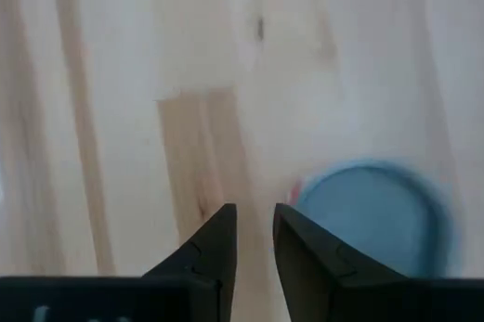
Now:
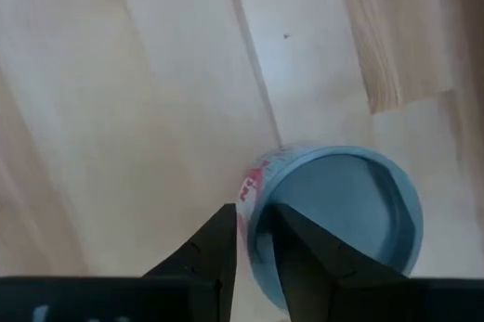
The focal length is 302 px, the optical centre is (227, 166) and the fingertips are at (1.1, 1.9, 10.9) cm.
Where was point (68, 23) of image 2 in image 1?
[290, 76]
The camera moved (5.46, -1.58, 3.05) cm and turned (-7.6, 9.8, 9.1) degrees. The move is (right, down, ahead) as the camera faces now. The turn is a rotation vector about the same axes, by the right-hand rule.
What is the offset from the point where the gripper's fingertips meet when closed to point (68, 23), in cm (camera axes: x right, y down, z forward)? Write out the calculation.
In image 1: (290, 76)
Lens distortion: small
Corrected for the turn = (290, 76) rotated by (7.6, -9.8, -9.1) degrees = (221, 27)
Shift in x = 221 - 68 = 153 px
Pixels from centre = 221 - 227 = -6 px
Depth = (focal length * move right - pixels from centre * move ahead) / shift = (302 * 5.46 - (-6) * 3.05) / 153 = (1648.92 - (-18.3)) / 153 = 1667.22 / 153 = 10.9 cm
Right of the camera = (x - centre x) * depth / focal length = (68 - 227) * 10.9 / 302 = -5.7 cm
Down from the camera = (y - centre y) * depth / focal length = (23 - 166) * 10.9 / 302 = -5.2 cm
From the fingertips = (right, down, depth) - fingertips = (-5.7, -5.2, 10.9) - (1.1, 1.9, 10.9) = (-6.8, -7.1, 0.0) cm
If I closed now, would that point be between the fingertips? no
